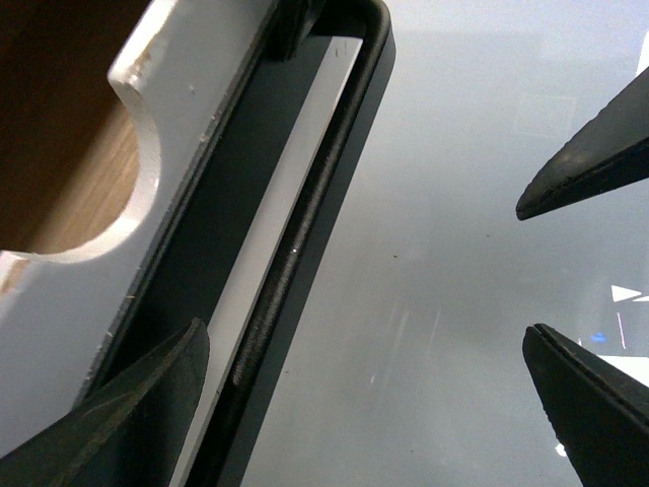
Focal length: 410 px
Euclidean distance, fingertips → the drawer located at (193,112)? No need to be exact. Roughly 7 centimeters.
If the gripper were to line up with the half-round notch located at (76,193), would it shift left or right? Left.
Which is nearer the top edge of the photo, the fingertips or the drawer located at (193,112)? The drawer located at (193,112).
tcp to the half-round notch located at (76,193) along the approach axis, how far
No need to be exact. Roughly 10 centimeters.
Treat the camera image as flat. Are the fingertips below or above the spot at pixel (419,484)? Above.
